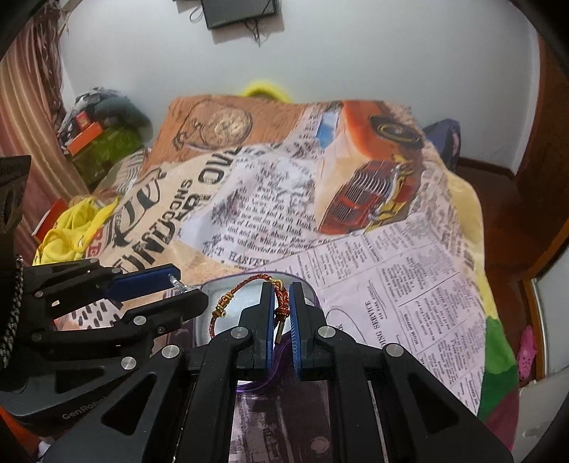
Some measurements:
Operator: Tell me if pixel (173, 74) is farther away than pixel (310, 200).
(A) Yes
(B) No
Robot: A
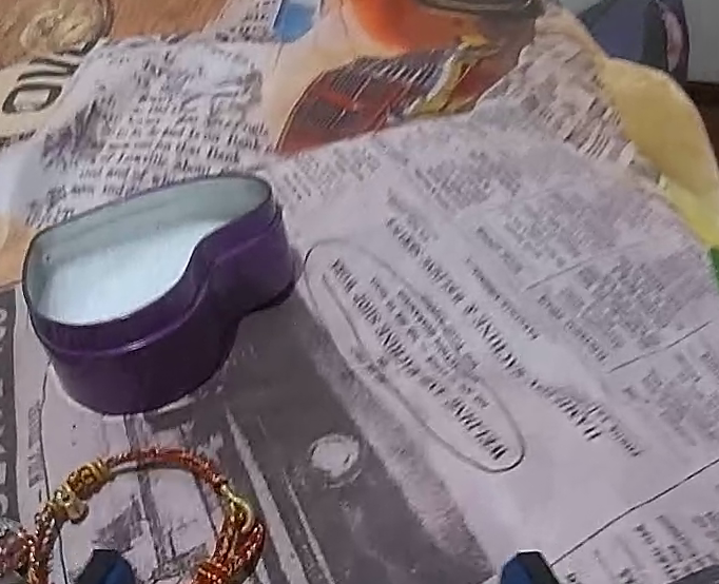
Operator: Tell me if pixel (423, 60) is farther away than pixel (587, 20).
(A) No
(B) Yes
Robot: A
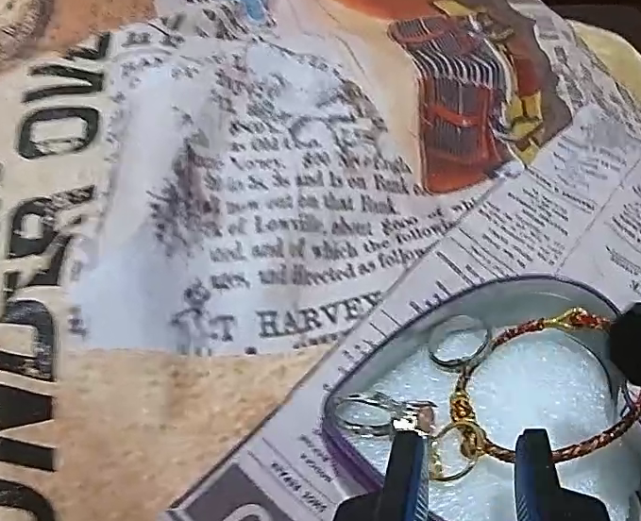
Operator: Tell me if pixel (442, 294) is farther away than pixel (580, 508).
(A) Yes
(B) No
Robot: A
